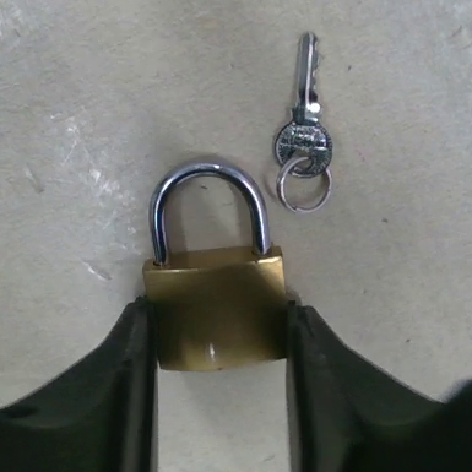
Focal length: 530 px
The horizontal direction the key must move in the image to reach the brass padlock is left.
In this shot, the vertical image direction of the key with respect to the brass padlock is up.
